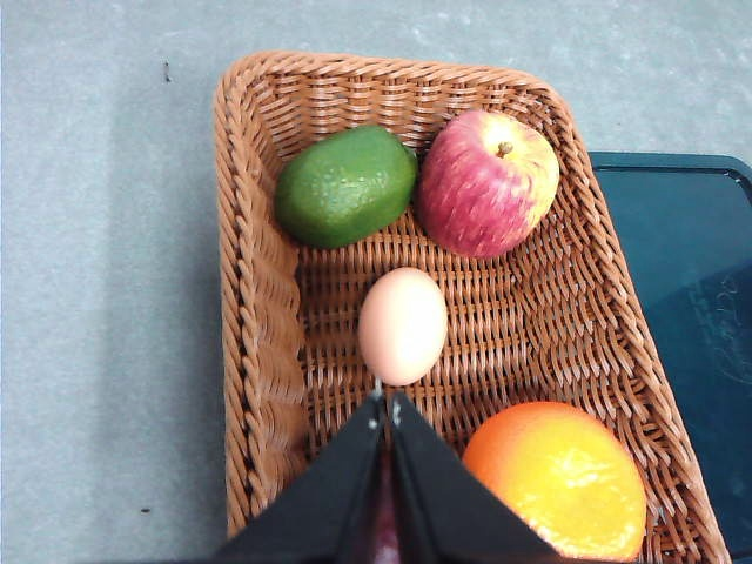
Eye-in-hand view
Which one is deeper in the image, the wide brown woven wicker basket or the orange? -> The wide brown woven wicker basket.
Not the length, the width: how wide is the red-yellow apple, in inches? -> 2.6 in.
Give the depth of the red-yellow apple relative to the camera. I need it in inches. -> 10.1 in.
